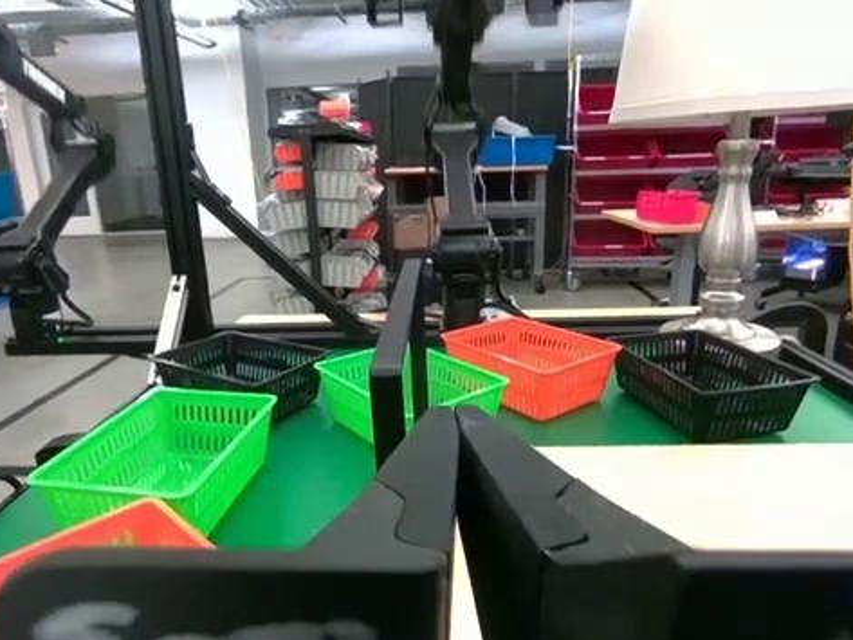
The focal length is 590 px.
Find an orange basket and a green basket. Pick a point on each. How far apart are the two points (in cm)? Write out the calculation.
Orange basket: pixel (554, 377), depth ≈ 51.7 cm
Green basket: pixel (177, 451), depth ≈ 49.8 cm
Offset in the image plane ≈ 33.2 cm
Depth offset = 51.7 − 49.8 = 1.9 cm
Straight-line distance = √(offset in the image plane² + depth offset²) = √(33.2² + 1.9²) = 33.3 cm
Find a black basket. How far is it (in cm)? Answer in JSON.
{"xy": [725, 393], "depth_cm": 46.0}
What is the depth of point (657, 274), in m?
4.725
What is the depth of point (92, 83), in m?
5.000
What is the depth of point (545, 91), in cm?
428.7
